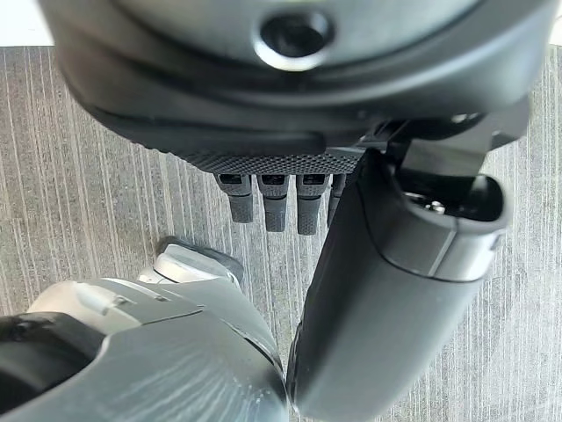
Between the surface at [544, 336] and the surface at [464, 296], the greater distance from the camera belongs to the surface at [544, 336].
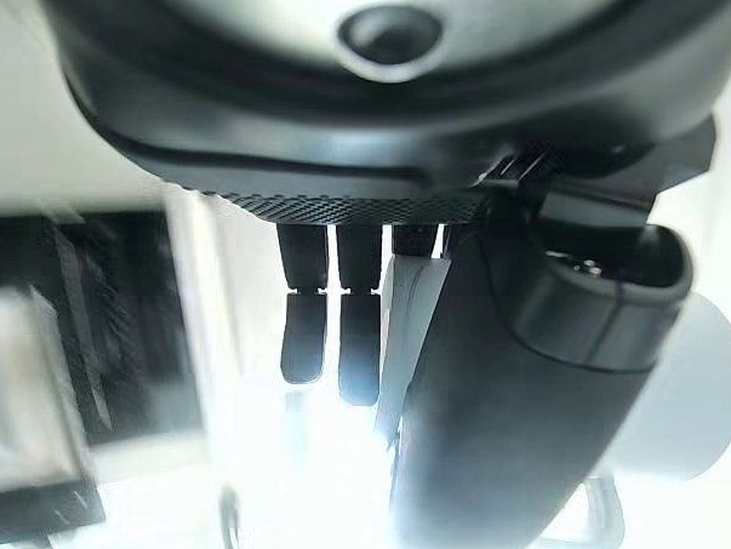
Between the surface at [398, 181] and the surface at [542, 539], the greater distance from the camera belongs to the surface at [542, 539].
